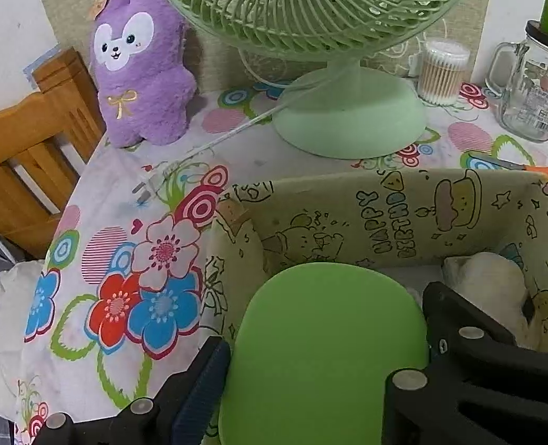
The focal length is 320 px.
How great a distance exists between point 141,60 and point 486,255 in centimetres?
36.9

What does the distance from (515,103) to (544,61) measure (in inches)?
2.71

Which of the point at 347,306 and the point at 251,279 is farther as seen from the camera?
the point at 251,279

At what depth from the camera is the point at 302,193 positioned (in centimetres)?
16.3

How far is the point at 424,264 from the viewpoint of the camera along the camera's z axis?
20.6 cm

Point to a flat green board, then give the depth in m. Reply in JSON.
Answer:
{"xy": [323, 384], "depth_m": 0.098}

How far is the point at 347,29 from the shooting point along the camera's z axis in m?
0.180

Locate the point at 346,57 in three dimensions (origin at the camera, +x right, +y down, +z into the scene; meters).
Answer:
(0.051, -0.129, 0.223)

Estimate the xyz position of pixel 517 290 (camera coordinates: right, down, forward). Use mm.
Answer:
(146, 39, 151)

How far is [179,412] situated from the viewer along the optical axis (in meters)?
0.072

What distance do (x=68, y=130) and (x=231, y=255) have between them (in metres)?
0.449

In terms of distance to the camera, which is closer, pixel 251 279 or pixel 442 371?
pixel 442 371

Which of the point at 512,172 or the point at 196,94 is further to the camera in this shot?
the point at 196,94

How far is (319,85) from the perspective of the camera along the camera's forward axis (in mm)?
321

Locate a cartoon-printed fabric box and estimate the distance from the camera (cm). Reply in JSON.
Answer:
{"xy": [375, 200], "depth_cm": 16.4}

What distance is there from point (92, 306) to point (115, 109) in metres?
0.223

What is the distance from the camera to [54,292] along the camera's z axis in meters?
0.276

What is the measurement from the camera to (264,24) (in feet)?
0.610

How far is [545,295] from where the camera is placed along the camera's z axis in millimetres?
137
